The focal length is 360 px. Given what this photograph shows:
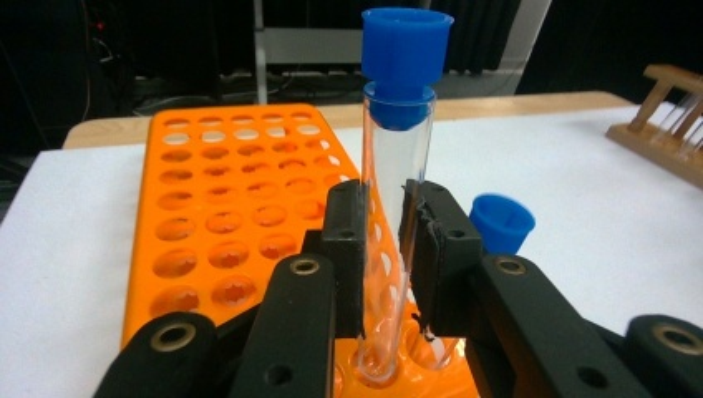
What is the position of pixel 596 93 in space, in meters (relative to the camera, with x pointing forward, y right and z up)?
(0.621, 0.425, 0.185)

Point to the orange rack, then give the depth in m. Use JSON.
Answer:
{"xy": [224, 206], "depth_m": 0.193}

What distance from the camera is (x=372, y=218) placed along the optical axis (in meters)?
0.077

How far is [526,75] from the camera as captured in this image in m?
1.488

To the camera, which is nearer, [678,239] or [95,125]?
[678,239]

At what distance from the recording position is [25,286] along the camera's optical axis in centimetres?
19.7

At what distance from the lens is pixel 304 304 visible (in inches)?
2.42

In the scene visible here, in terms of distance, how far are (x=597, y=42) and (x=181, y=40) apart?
5.154 ft

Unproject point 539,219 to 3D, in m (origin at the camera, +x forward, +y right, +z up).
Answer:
(0.292, 0.153, -0.016)

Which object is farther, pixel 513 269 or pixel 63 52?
pixel 63 52

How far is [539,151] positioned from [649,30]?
1.100 metres

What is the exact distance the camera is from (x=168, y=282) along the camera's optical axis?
0.150m

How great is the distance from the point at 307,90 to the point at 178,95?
661mm

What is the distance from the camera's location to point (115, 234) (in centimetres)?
23.2

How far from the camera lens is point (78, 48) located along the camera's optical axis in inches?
43.79

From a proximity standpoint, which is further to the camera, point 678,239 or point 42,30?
point 42,30

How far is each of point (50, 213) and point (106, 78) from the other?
1.426m

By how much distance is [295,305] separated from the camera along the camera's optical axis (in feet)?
0.200
